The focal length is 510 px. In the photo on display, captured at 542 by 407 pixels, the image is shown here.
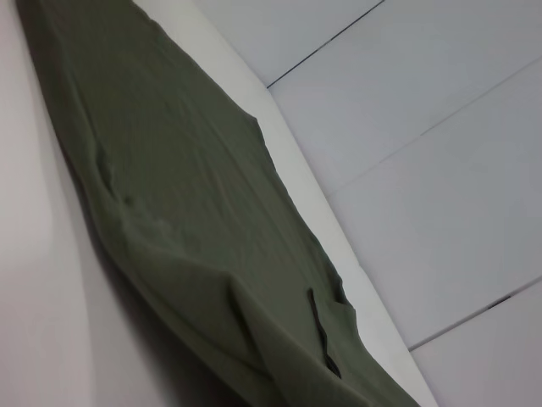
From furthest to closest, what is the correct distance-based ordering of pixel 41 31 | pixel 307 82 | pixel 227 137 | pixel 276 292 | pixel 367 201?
pixel 307 82 > pixel 367 201 > pixel 227 137 > pixel 276 292 > pixel 41 31

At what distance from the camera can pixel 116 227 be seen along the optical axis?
30.2 centimetres

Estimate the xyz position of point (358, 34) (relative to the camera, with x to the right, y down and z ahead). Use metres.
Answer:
(0.237, -0.439, 1.318)

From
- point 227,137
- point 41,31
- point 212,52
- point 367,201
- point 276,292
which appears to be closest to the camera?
point 41,31

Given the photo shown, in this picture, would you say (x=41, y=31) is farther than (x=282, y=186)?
No

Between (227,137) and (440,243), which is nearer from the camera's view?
(227,137)

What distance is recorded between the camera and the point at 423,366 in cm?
93.4

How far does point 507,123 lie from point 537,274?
1.034 feet

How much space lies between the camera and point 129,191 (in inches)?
13.95

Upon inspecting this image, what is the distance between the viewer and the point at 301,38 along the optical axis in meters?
1.313

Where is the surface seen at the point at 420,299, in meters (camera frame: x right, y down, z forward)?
(0.295, 0.176, 0.985)

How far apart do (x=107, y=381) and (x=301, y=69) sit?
1.227m

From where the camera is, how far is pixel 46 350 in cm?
21.3

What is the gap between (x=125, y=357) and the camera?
254mm

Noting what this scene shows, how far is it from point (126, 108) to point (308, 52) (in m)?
0.998

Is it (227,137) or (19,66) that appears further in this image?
(227,137)

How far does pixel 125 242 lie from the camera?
0.986 ft

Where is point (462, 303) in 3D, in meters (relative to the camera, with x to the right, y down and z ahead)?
(0.358, 0.176, 0.943)

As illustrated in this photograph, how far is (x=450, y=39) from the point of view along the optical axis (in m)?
1.181

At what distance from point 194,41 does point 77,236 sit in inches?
26.71

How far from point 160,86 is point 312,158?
28.91 inches

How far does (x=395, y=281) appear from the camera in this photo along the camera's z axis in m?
1.025

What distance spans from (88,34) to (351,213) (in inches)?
30.74
